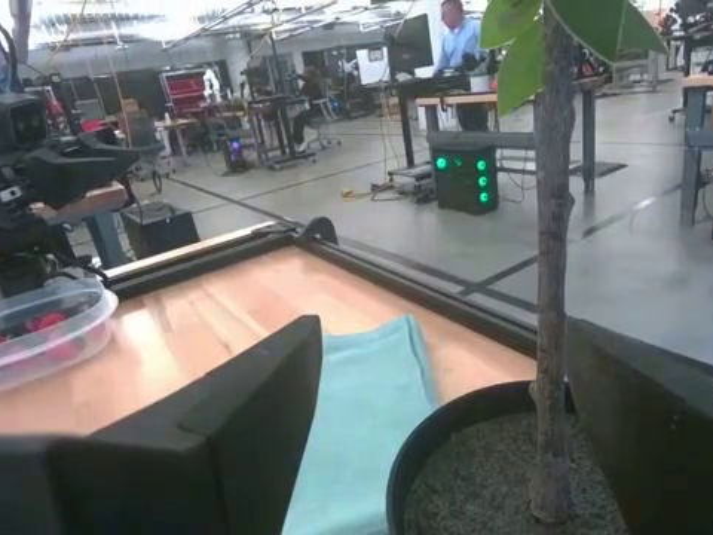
distance the point at (119, 384) to the point at (219, 250) (mm) = 359
distant one of the point at (465, 158), the point at (219, 250) = point at (465, 158)
the point at (282, 134) to the point at (342, 355) dist (mm) = 4896
